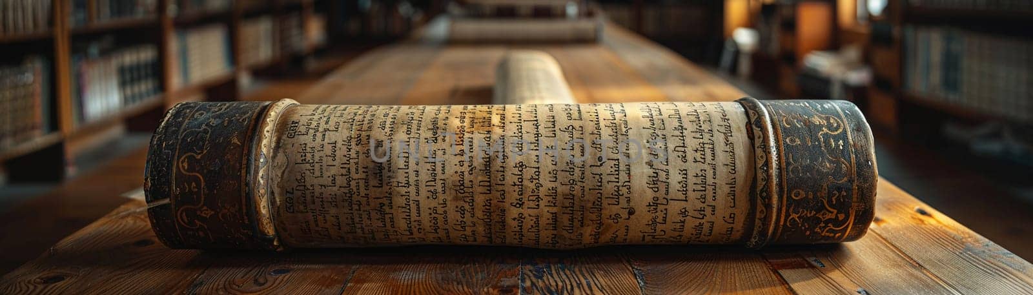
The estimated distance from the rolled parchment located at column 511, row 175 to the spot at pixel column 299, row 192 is 14.3 cm.
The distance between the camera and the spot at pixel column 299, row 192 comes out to 93.4 cm.
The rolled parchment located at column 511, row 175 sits 92.7 cm from the camera.
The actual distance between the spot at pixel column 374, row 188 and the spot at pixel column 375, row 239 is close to 3.8 cm.
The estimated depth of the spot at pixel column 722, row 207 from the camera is 93.2 cm.
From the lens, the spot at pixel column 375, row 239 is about 94.7 cm away.
